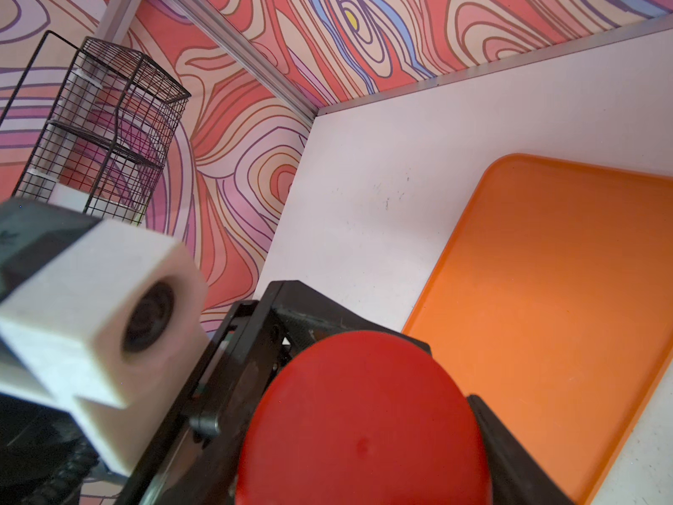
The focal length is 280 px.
### Suppose the orange tray located at (580, 264) gets flicked horizontally so it leaves the picture as soon as possible. Does it go right or left?
right

### If I flick the orange tray located at (580, 264) sideways toward whichever left-or-right border of the image is farthest, does it go left or right?
left

